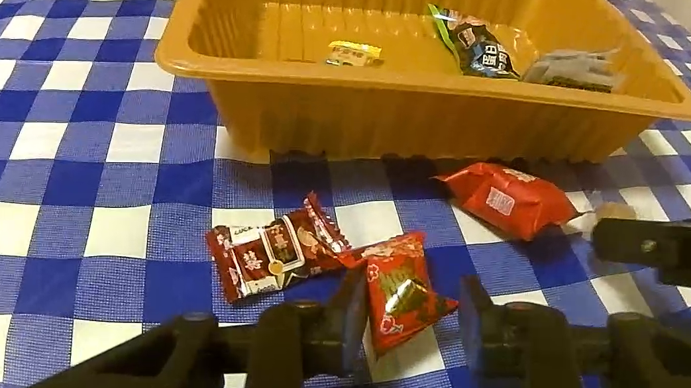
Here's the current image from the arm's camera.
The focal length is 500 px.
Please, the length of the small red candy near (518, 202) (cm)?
6.2 centimeters end to end.
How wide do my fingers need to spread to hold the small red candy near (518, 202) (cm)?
It measures about 2.7 centimeters.
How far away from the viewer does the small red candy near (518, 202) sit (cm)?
21.0 centimeters from the camera.
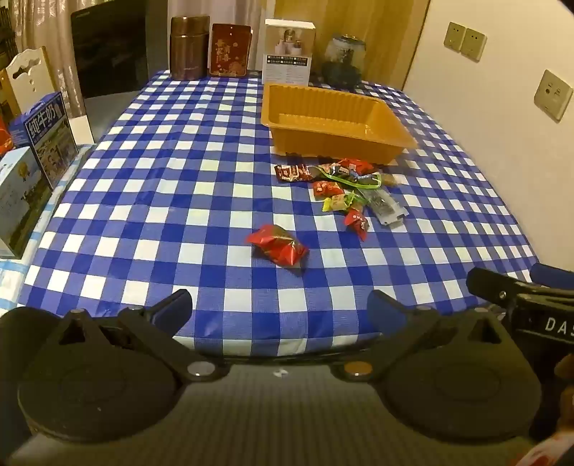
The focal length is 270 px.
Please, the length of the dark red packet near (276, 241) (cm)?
5.6 centimeters end to end.
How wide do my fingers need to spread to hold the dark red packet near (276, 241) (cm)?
It measures about 3.4 centimeters.
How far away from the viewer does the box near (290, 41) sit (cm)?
57.9 centimeters from the camera.
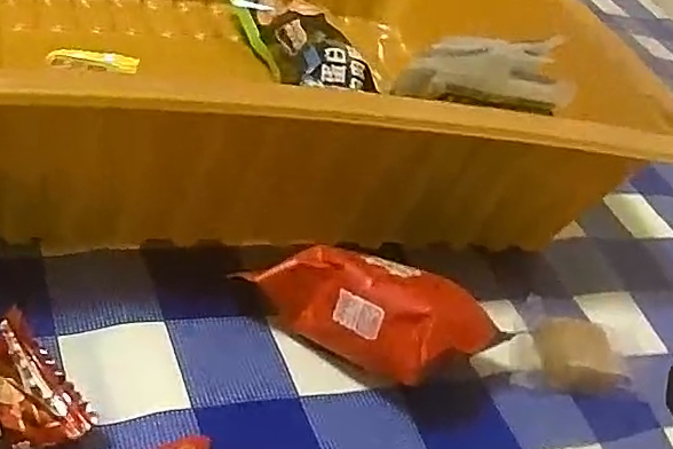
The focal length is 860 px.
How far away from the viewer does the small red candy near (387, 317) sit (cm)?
19.9 centimeters from the camera.
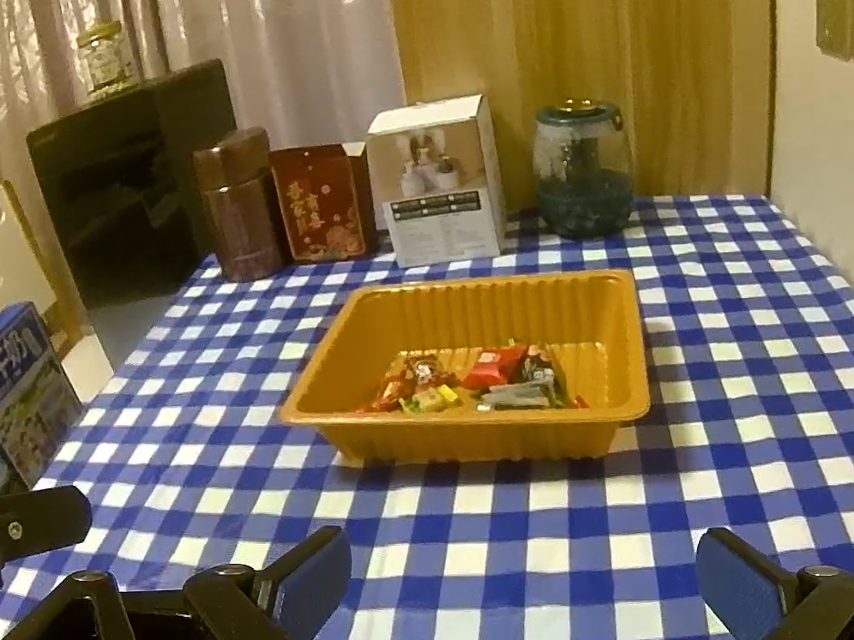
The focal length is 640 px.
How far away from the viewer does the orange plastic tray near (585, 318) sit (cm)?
59.8 centimeters from the camera.
